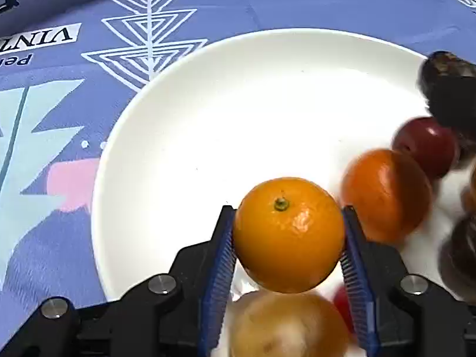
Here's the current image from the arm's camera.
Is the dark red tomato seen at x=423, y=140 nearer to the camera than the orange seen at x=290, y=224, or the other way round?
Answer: The orange is nearer the lens.
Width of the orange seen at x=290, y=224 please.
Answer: Close to 0.033 m.
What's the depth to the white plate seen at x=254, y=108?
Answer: Depth: 0.223 m.
